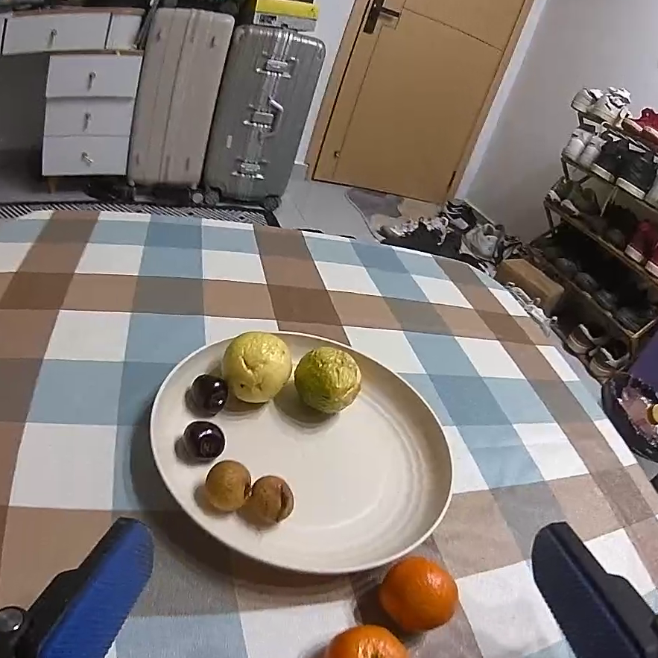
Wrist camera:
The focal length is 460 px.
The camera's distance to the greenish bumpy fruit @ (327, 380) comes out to 30.8 centimetres.
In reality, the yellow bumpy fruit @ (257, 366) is 4.8 centimetres wide.
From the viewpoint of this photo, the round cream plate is 29.2 centimetres away.
